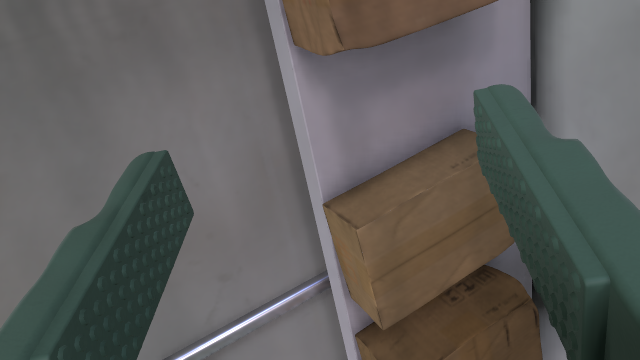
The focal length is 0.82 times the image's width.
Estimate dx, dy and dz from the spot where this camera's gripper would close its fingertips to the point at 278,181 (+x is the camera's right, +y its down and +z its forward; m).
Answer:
(-0.049, 0.010, 0.468)

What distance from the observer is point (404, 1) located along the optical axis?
1.366 feet

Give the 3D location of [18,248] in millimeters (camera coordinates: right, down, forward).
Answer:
(-287, 65, 502)

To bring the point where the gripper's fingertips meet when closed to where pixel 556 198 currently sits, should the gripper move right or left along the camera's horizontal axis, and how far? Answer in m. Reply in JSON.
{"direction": "right", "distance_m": 0.039}

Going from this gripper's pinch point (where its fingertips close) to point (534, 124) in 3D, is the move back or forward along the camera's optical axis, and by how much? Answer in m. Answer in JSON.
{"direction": "back", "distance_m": 0.036}

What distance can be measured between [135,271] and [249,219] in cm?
50.1

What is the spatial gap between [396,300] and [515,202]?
18.54 inches

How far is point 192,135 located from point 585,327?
505 mm

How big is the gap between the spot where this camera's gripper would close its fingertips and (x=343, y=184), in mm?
412

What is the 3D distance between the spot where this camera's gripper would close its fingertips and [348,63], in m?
0.38

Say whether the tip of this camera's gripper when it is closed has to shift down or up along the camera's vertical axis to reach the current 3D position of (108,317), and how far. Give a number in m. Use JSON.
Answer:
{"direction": "down", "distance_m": 0.035}

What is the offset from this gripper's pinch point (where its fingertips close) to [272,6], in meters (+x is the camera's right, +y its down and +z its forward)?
(-0.044, -0.147, 0.327)

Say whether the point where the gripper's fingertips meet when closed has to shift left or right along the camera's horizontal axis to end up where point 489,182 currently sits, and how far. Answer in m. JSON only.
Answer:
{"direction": "right", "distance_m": 0.041}

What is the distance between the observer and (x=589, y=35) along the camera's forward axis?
57.5 cm

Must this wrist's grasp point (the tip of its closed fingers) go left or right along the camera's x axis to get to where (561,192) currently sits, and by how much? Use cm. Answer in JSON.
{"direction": "right", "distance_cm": 4.0}

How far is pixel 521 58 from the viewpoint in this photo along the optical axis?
0.62 metres

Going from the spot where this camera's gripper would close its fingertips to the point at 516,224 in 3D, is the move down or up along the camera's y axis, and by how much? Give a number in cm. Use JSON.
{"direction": "down", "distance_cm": 1.7}

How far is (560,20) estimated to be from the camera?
1.969ft

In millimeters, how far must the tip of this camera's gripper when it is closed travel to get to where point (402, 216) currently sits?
384

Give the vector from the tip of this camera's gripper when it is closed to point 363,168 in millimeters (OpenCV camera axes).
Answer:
(46, -4, 417)
